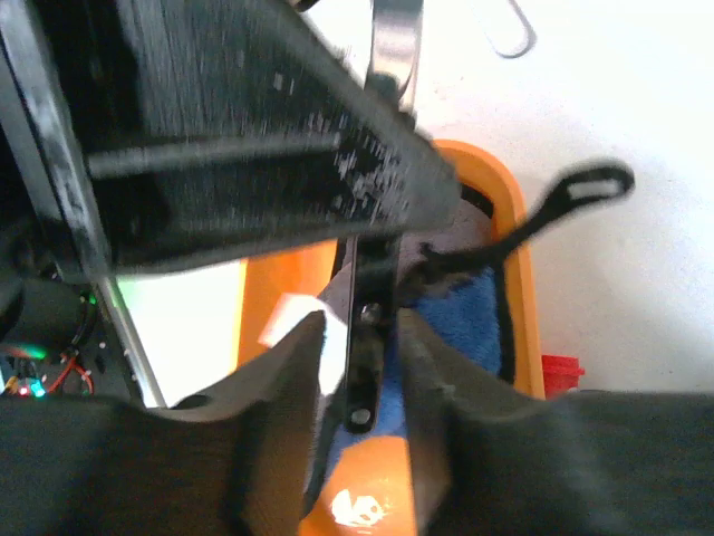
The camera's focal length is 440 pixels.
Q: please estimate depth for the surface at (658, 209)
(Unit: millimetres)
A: 271 millimetres
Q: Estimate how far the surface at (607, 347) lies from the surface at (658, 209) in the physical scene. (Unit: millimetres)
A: 94 millimetres
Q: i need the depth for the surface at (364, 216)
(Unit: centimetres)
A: 10.7 centimetres
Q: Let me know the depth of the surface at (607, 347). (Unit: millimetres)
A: 257 millimetres
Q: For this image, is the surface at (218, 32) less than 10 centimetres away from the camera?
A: Yes
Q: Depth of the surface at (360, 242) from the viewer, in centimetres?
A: 12.0 centimetres
